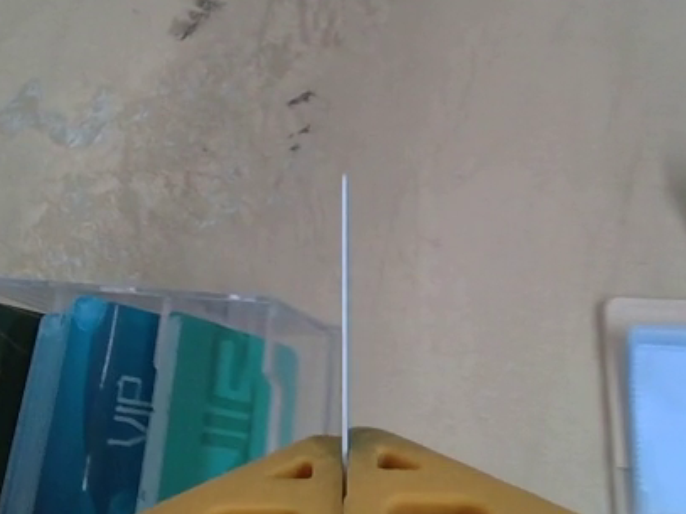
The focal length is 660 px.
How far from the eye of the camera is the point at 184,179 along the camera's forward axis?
27.9 cm

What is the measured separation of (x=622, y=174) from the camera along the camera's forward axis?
0.853 ft

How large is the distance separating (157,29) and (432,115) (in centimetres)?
14.0

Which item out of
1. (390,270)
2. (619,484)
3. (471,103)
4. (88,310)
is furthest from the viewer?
(471,103)

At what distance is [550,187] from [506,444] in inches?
3.95

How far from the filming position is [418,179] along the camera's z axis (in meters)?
0.27

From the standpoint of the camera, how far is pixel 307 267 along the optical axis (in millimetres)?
260

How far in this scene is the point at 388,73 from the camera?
0.29 metres

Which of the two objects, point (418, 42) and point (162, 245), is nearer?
point (162, 245)

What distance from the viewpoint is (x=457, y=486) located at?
0.244 ft

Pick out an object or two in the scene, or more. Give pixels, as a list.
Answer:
- clear tray (191, 309)

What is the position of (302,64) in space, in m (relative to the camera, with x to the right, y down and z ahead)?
(-0.018, -0.087, 0.294)

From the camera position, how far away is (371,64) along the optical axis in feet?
0.95

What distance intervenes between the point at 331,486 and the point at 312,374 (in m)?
0.17

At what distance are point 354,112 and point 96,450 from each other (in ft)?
0.55

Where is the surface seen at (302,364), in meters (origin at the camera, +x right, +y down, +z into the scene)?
(-0.015, 0.039, 0.245)

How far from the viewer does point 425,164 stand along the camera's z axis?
0.27m
